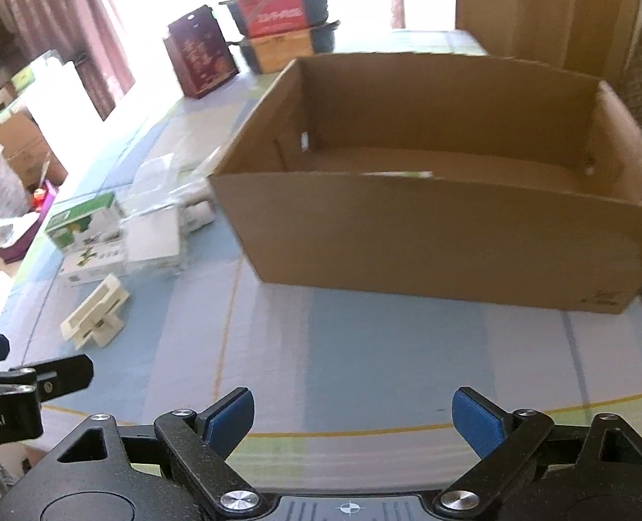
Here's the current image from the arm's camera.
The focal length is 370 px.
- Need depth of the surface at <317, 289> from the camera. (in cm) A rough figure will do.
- 33cm
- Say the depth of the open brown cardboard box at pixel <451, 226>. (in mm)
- 236mm
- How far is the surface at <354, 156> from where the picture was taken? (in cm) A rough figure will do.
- 44cm
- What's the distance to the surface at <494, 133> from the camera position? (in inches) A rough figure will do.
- 15in
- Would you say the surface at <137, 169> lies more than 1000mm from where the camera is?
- no
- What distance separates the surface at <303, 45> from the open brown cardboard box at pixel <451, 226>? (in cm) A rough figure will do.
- 52cm
